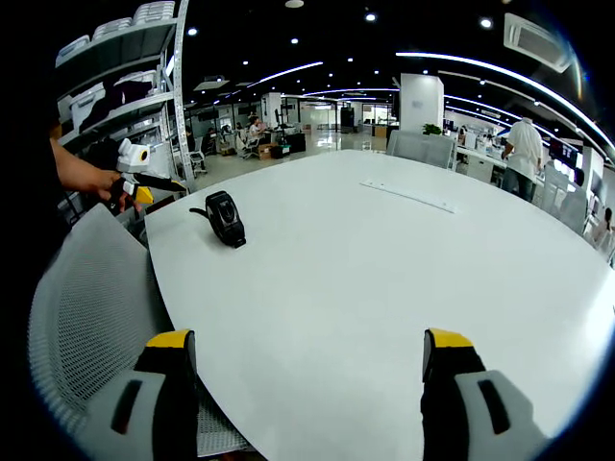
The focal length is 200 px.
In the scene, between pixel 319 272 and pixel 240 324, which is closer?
pixel 240 324

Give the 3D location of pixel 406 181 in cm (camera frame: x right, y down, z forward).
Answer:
(33.8, -20.0, 64.3)

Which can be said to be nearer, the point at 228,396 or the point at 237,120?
the point at 228,396

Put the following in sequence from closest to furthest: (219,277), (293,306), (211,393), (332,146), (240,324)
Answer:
1. (211,393)
2. (240,324)
3. (293,306)
4. (219,277)
5. (332,146)

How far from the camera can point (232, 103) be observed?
5.004 metres

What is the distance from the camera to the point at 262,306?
0.233m

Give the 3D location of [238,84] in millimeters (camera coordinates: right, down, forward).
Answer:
(-2086, -4419, 4327)

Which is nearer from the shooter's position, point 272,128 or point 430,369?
point 430,369

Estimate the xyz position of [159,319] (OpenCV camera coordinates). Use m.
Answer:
(-0.220, 0.118, 0.214)

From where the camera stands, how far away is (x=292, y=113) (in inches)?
207.29

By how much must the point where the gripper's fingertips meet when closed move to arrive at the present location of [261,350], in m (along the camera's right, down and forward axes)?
(-0.055, 0.055, 0.058)

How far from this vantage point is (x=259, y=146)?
430.2 centimetres

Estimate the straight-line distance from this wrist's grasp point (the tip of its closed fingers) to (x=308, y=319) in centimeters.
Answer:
9.7

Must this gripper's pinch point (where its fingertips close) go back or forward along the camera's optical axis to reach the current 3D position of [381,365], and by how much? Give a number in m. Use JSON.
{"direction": "forward", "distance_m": 0.036}

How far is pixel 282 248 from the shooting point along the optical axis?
334 mm

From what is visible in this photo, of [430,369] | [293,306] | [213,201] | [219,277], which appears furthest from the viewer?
[213,201]

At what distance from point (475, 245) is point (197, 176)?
4715 millimetres

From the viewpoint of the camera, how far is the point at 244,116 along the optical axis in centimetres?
531.1

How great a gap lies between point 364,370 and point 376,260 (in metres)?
0.173

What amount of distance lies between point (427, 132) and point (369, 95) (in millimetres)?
2860

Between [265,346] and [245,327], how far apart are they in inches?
1.41

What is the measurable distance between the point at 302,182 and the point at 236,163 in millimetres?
4420

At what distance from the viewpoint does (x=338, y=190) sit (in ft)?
1.813

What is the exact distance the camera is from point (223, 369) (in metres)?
0.160

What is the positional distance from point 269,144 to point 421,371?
4961mm

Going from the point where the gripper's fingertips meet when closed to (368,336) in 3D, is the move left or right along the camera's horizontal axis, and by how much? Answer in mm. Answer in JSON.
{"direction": "right", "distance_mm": 57}

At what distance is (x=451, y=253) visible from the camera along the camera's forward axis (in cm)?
30.0
